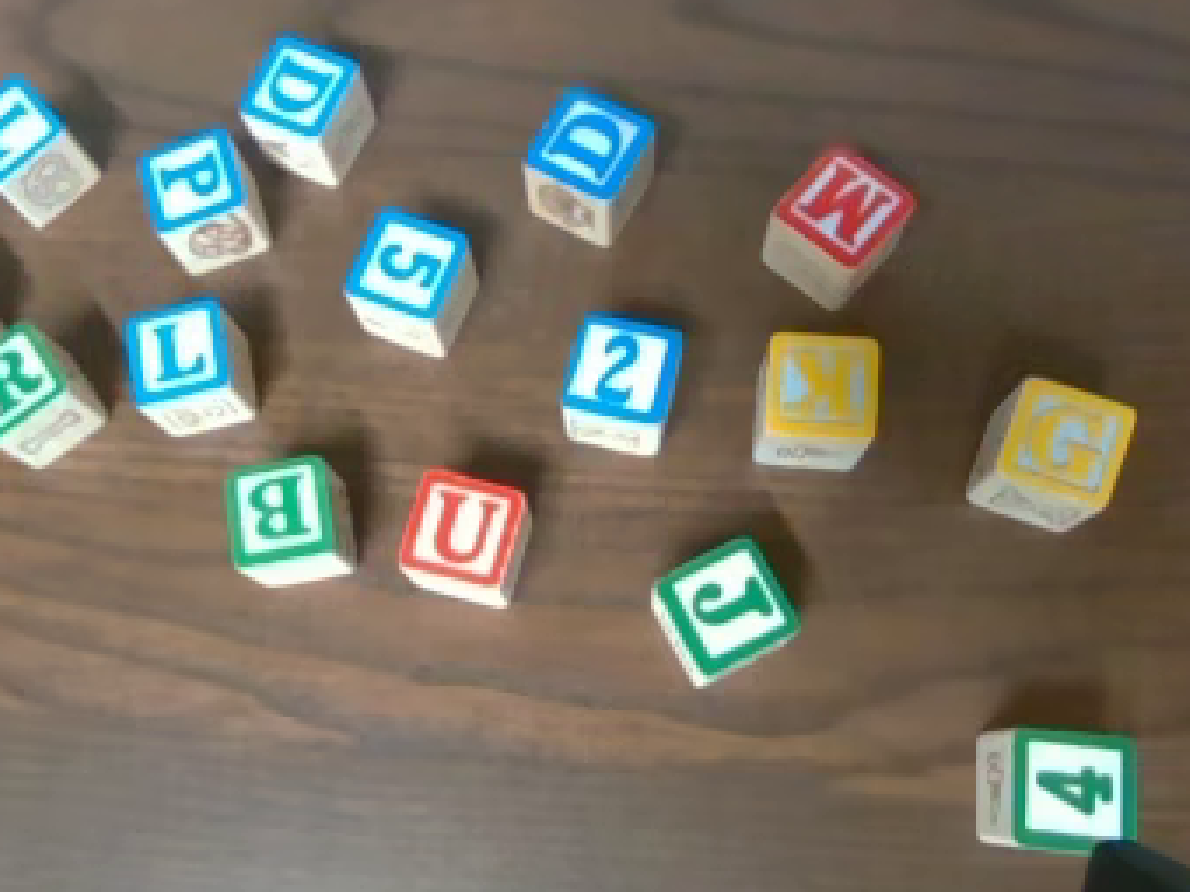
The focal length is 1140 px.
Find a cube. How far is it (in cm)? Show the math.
Position in the image: (1058, 428)
Opposite edges: (1028, 523), (1073, 390)
Size in the image = sqrt((1073 - 1028)^2 + (523 - 390)^2) = 140 px
Physical size: about 3.9 cm
Depth = focal length * physical size / size in the image = 1140 * 3.9 / 140 = 31.8 cm
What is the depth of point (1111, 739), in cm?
28.9
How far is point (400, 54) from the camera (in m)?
0.393
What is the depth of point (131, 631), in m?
0.362
